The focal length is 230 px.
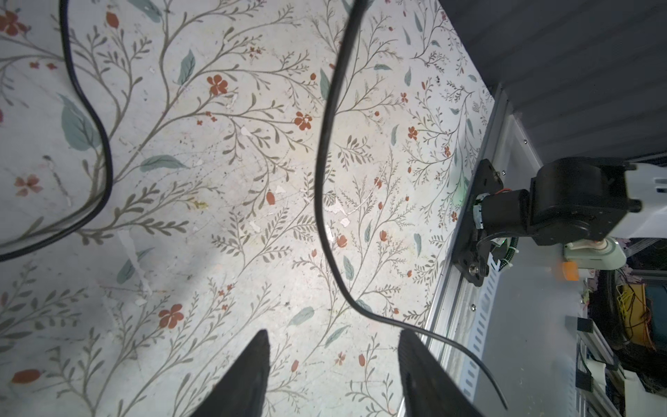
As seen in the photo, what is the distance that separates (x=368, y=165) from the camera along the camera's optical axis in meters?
0.266

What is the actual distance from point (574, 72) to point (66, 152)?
27.50 inches

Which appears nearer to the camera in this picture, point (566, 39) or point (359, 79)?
point (359, 79)

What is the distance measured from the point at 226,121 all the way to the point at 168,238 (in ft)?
0.305

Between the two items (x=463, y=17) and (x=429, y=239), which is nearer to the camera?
(x=429, y=239)

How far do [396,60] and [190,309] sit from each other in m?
0.350

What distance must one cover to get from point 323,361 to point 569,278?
0.674 meters

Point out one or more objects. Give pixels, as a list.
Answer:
- black cable [317, 181]

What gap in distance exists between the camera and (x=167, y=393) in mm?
148

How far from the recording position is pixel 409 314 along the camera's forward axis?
0.888ft

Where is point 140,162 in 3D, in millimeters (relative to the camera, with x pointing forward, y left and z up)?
(155, 129, 29)

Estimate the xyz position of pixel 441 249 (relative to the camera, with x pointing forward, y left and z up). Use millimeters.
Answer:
(318, -146, -52)

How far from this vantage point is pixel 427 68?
35.5cm

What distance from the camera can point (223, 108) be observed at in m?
0.189

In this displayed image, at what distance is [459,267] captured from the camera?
0.327 metres

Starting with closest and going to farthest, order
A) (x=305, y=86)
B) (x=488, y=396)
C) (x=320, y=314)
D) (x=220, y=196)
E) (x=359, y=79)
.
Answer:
(x=220, y=196) → (x=320, y=314) → (x=305, y=86) → (x=359, y=79) → (x=488, y=396)

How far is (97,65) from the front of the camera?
5.90 inches

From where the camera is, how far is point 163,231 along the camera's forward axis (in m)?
0.157
